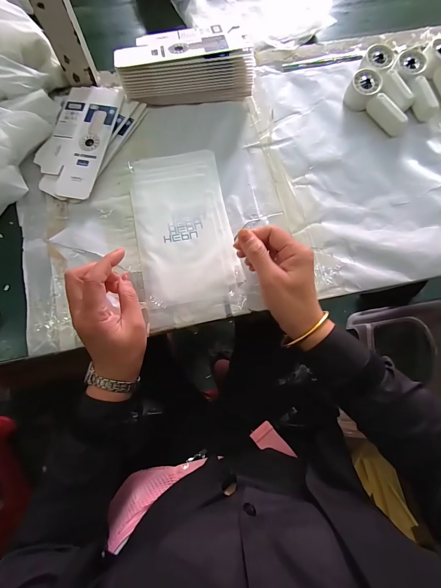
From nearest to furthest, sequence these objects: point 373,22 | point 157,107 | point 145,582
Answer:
point 145,582
point 157,107
point 373,22

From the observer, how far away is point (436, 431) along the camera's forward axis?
279mm

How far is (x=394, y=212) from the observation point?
16.90 inches

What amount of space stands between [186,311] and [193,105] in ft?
1.122

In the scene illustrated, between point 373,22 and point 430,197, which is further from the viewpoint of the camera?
point 373,22

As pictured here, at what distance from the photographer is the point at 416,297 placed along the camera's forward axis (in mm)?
1046

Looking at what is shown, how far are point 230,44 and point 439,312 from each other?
0.736 metres

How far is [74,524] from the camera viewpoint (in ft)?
0.980

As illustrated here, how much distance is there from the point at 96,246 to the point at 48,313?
0.107 m

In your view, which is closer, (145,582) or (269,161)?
(145,582)

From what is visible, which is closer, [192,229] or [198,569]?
[198,569]

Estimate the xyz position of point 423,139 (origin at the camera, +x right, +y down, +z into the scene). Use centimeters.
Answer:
(32.6, -24.9, 46.3)

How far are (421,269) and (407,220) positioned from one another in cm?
7.7

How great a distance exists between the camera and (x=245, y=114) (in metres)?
0.461

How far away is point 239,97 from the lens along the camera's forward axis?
0.464m

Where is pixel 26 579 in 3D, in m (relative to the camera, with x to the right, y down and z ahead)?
(-0.166, 0.244, 0.246)

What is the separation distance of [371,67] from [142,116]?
14.51 inches

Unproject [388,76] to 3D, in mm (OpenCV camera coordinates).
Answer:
(262, -339, 450)

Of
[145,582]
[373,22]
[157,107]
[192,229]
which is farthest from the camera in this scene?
[373,22]

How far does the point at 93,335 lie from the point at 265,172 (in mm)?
333

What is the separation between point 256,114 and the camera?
46.0 cm

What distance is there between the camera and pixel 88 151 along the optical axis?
1.379 feet

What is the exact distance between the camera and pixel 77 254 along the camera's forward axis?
39.6 centimetres
